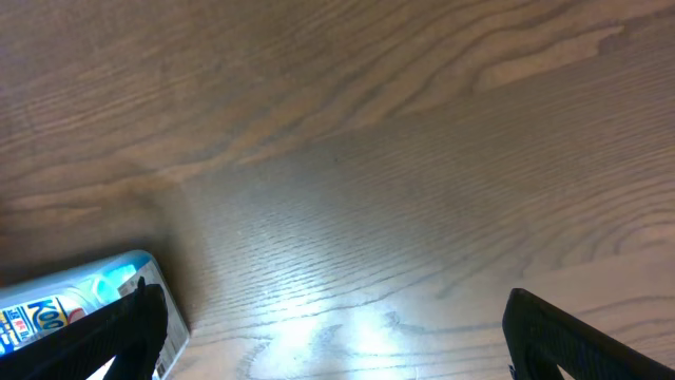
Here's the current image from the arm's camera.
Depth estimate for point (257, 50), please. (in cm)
Estimated at 28.9cm.
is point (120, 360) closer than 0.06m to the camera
nope
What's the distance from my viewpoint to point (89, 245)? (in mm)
That's 338mm.
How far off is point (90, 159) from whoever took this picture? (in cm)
Point (90, 159) sits about 31.9cm away.
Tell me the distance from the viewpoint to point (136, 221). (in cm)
It's roughly 32.9cm from the lens.
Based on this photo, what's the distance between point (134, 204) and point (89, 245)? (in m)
Just about 0.068m.
